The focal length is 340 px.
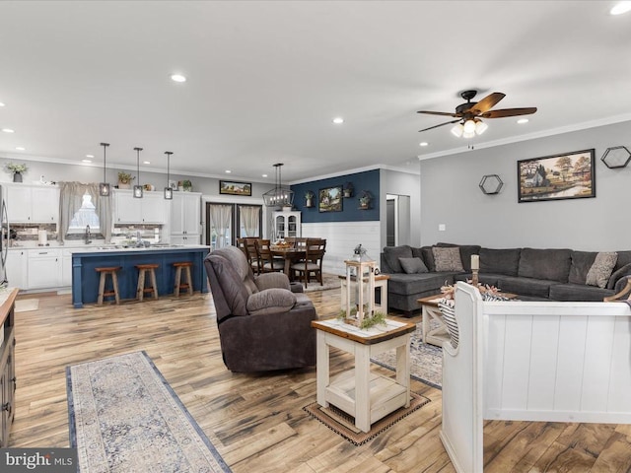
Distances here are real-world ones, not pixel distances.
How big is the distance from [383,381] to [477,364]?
1.14 m

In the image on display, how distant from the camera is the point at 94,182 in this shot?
724cm

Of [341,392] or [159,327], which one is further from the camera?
[159,327]

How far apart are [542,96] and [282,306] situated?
3.60 meters

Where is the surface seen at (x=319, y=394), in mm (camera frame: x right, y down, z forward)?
(31, 1098, 2342)

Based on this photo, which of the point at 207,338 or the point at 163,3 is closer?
the point at 163,3

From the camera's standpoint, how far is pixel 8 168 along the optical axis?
644cm

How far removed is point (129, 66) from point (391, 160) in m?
5.30

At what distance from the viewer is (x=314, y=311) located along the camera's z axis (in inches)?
116

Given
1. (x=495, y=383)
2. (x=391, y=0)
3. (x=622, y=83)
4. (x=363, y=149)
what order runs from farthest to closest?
(x=363, y=149)
(x=622, y=83)
(x=391, y=0)
(x=495, y=383)

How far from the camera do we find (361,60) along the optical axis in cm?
290

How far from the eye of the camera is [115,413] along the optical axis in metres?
2.25

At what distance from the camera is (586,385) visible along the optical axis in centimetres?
156

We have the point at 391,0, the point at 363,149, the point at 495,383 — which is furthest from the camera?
the point at 363,149

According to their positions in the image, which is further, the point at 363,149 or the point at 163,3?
the point at 363,149

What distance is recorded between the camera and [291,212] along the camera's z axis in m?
9.98

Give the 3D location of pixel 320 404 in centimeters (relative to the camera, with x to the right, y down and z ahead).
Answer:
(4, 116, 233)

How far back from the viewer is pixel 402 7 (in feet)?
7.18

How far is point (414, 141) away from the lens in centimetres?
565

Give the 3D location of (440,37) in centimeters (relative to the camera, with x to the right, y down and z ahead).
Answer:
(94, -149, 254)

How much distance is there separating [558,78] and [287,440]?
3.90 metres

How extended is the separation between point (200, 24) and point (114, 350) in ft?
10.1

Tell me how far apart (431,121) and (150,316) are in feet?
15.5
